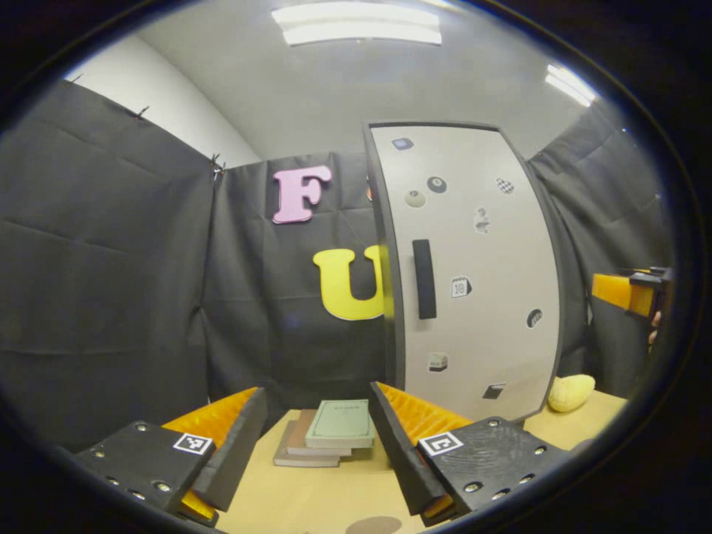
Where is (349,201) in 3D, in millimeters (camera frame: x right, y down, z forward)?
(-22, -343, 1056)

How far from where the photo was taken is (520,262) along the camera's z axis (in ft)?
1.38

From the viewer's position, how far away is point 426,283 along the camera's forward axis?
1.343ft

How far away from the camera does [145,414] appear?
0.39 m

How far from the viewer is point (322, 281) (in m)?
0.91

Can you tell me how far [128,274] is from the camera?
0.51m

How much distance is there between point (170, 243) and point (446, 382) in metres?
1.03

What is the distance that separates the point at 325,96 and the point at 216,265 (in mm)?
2011

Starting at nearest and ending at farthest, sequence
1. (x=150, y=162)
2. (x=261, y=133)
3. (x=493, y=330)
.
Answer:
(x=493, y=330)
(x=150, y=162)
(x=261, y=133)

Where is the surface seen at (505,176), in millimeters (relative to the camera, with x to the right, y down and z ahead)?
(379, -248, 460)

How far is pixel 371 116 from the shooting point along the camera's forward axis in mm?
1985

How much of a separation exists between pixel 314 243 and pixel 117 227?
791 mm

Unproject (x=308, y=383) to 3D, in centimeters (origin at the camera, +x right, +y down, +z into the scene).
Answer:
(-17.1, 51.8, 81.4)

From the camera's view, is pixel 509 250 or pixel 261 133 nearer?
pixel 509 250

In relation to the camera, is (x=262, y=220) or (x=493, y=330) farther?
(x=262, y=220)

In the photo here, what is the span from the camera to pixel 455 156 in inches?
18.91

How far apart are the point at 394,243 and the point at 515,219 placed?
29.9 centimetres

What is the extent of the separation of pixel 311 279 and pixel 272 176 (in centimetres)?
66.3

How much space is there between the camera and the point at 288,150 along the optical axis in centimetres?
245.6

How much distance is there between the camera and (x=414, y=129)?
50.3 cm

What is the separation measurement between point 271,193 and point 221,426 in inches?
45.53

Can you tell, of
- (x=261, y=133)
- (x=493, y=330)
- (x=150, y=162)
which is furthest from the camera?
(x=261, y=133)
